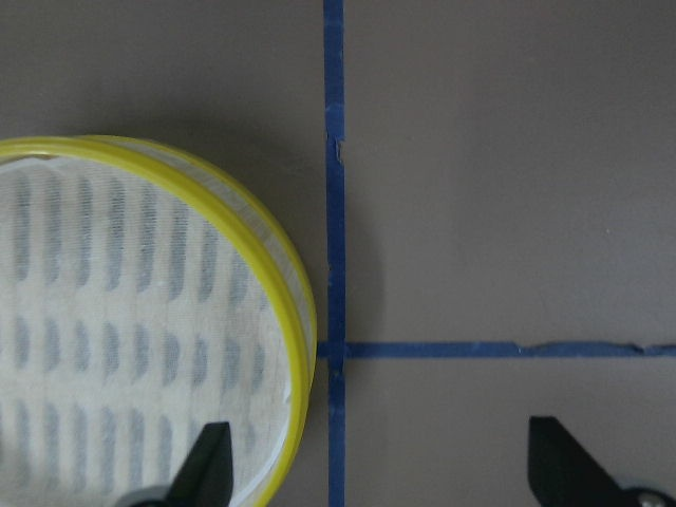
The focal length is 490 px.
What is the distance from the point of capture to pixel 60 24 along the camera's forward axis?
0.245 metres

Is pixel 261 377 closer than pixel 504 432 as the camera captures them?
Yes

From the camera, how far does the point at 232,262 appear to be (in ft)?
0.800

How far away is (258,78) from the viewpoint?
0.251 metres

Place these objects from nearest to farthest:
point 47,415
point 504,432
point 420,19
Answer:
1. point 420,19
2. point 47,415
3. point 504,432

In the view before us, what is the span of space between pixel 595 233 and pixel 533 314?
0.182 feet

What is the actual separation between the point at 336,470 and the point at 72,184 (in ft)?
0.723

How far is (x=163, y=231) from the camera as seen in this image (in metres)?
0.243

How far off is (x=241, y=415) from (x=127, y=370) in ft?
0.216

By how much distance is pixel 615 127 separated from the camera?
256 millimetres

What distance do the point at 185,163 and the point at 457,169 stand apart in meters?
0.139

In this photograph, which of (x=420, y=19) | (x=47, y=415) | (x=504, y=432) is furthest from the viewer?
(x=504, y=432)

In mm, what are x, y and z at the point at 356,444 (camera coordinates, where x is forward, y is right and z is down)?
(297, 7, 118)

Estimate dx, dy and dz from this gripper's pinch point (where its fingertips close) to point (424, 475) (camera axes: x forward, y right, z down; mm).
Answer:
(142, 38, 80)

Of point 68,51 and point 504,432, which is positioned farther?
point 504,432

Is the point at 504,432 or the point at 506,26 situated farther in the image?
the point at 504,432

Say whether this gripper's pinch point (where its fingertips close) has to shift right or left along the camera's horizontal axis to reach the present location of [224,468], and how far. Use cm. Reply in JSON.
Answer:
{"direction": "left", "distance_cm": 4.4}

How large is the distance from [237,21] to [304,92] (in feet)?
0.156

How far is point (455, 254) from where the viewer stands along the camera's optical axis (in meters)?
0.272

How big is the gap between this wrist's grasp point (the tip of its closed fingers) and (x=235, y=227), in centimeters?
10.4

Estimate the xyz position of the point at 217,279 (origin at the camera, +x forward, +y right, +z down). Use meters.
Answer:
(0.248, -0.065, 0.015)

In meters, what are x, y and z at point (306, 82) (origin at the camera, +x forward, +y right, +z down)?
(0.252, -0.019, -0.086)

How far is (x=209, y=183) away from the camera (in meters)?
0.222

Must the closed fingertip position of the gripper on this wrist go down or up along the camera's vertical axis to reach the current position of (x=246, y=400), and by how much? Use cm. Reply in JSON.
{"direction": "down", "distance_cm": 2.1}

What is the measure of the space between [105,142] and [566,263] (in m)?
0.243

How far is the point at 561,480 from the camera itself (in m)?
0.123

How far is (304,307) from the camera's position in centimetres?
24.0
